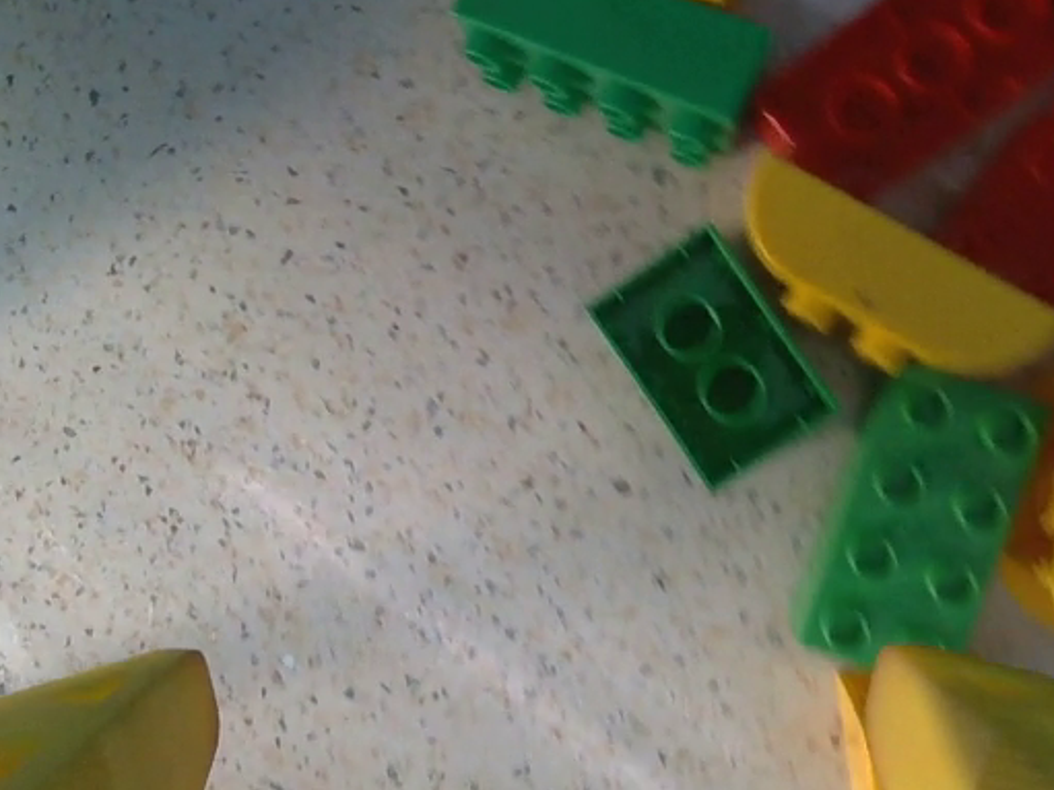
Can I get the width of the dark green brick at 710,355 (millimeters)?
31 millimetres
The dark green brick at 710,355 — real length (millimeters)?
46 millimetres
what depth is the dark green brick at 710,355 at
[millimeters]
169 millimetres
